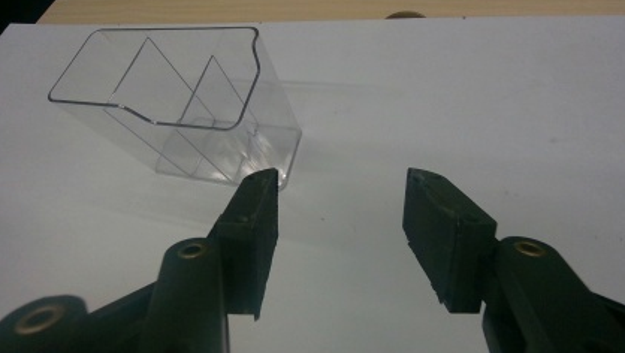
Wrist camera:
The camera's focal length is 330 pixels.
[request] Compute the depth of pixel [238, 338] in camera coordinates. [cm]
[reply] 21 cm
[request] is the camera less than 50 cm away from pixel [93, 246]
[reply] Yes
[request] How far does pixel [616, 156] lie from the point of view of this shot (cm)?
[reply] 20 cm
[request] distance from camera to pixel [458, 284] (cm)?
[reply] 7 cm
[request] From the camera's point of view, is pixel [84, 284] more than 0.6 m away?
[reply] No
